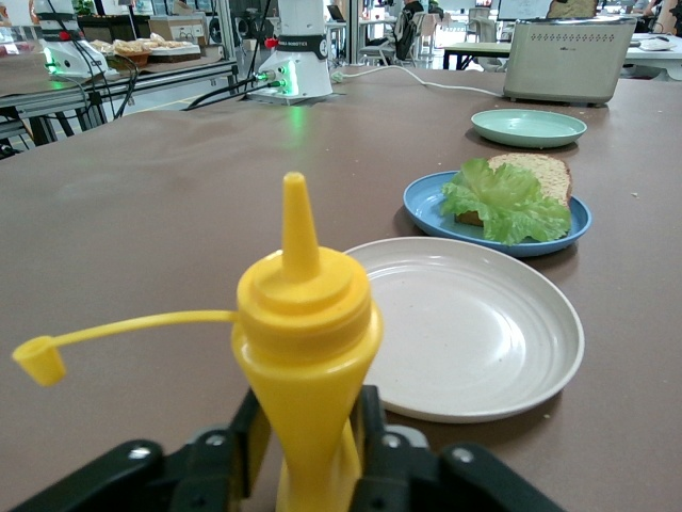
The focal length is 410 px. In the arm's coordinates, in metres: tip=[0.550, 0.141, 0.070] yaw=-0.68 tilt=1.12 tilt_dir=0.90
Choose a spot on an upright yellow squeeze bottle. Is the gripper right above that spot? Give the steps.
Upright yellow squeeze bottle: at (307, 321)
Going straight down, the gripper lands at: (326, 507)
Error right in the picture ≈ 0.003 m
Error up in the picture ≈ -0.026 m (measured in the arm's xy plane; from this camera angle, the point appears above the landing spot)
Picture right, in the arm's axes = (cos(yaw), sin(yaw)) = (cos(-0.68), sin(-0.68)) = (0.778, -0.629)
Picture up, in the arm's axes = (-sin(yaw), cos(yaw)) = (0.629, 0.778)
Move = error right * picture right + error up * picture up = 0.003 * (0.778, -0.629) + (-0.026) * (0.629, 0.778) = (-0.014, -0.022) m
New position = tip + move = (0.550, 0.141) + (-0.014, -0.022) = (0.536, 0.119) m
Distance to move = sqrt((-0.014)^2 + (-0.022)^2) = 0.026 m
Lined up (within 0.02 m)? 0.026 >= 0.02, so no
